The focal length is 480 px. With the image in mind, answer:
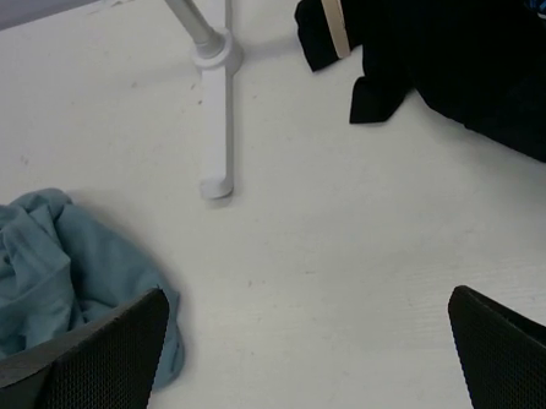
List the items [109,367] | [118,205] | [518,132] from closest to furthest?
[109,367]
[518,132]
[118,205]

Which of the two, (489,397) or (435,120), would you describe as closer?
(489,397)

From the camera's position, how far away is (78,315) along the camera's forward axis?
0.46 metres

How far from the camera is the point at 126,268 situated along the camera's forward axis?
1.637 ft

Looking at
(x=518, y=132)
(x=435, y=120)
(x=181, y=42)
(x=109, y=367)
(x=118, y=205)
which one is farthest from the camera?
(x=181, y=42)

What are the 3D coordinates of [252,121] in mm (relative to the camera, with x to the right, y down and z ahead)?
(-22, -92, 549)

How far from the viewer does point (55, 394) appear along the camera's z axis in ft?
0.28

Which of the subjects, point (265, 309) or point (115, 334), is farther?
point (265, 309)

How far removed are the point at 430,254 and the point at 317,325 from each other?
122 millimetres

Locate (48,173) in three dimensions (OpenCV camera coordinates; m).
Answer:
(-0.289, -0.039, 0.647)

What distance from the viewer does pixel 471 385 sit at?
0.12m

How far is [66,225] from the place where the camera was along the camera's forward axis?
50.9 centimetres

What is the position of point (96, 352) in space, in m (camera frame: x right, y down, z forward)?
(-0.037, 0.031, 0.102)

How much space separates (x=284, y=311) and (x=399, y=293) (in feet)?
0.36

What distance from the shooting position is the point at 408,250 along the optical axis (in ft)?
1.42

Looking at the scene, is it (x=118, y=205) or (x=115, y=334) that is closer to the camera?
(x=115, y=334)

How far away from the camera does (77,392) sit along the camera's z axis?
0.09m

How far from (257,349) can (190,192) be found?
193 millimetres

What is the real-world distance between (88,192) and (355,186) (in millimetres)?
334

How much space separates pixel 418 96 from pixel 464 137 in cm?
6.7

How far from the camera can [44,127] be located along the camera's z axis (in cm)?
67.9

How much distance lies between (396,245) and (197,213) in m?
0.22

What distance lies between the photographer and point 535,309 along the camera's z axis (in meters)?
0.37
